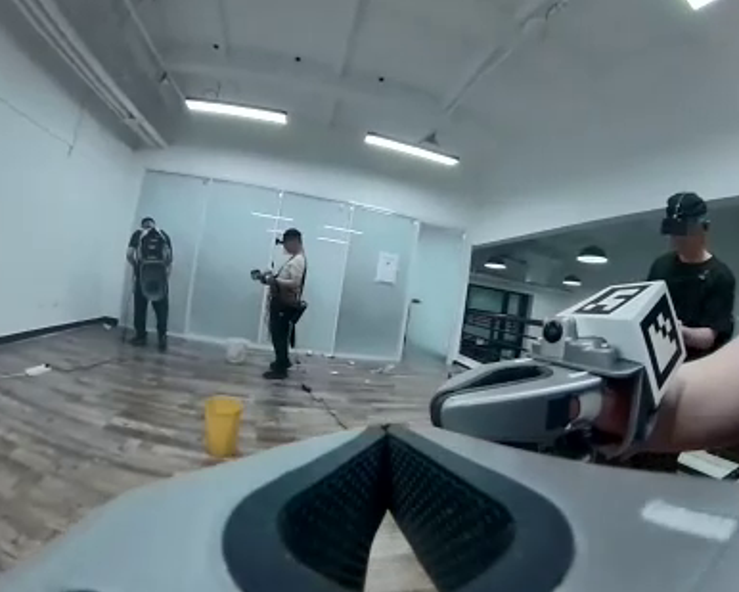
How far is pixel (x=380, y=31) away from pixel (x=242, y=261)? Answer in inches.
Roughly 135.7 in.
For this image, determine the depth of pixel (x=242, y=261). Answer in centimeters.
Roughly 404.1 cm.
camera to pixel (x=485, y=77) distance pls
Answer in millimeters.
Roughly 2768 mm.
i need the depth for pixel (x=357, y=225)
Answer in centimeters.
Roughly 448.2 cm.
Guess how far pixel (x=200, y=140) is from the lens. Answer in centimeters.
Roughly 378.1 cm.
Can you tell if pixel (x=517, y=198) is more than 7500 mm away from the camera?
No.
